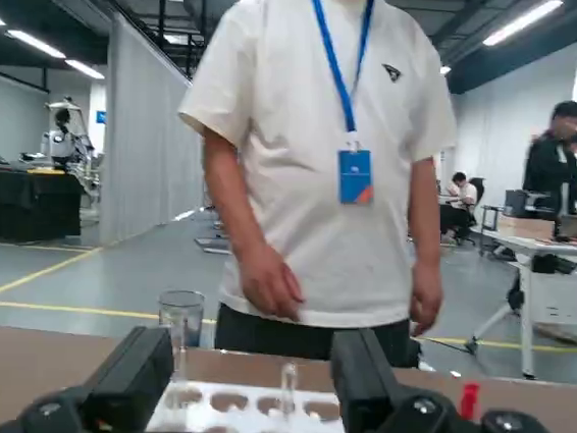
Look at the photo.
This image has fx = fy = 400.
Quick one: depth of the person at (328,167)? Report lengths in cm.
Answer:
62.4 centimetres.
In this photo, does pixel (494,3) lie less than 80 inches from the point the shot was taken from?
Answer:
No.
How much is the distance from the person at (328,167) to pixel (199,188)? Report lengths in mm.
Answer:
7872 millimetres or so.
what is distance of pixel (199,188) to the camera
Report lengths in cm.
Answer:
It's 823.7 centimetres away.
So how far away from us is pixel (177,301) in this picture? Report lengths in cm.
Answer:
About 211.8 centimetres from the camera.
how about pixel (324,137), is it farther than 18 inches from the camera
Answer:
Yes.
